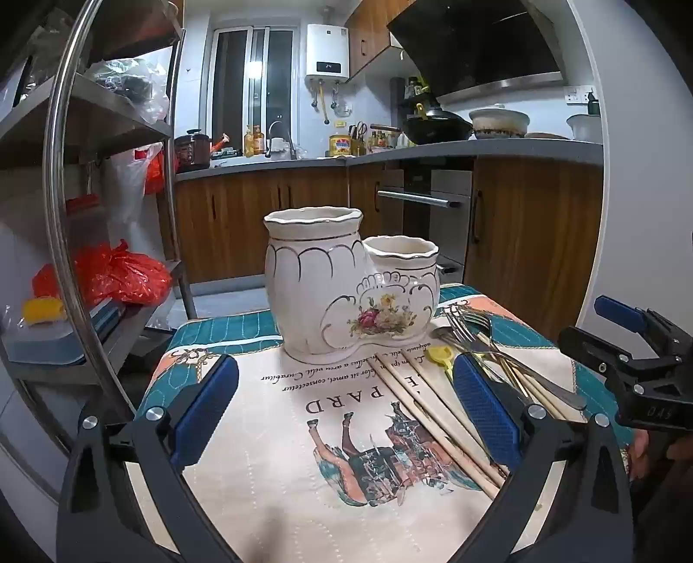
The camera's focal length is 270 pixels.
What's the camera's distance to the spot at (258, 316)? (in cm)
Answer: approximately 31.3 centimetres
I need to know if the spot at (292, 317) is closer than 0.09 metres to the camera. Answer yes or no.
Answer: no
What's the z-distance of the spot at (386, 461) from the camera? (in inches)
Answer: approximately 5.6 inches
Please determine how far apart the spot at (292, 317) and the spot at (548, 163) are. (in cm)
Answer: approximately 59.8 centimetres
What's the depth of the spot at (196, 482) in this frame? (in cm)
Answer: approximately 11.5 centimetres
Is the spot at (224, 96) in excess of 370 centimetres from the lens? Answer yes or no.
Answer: no
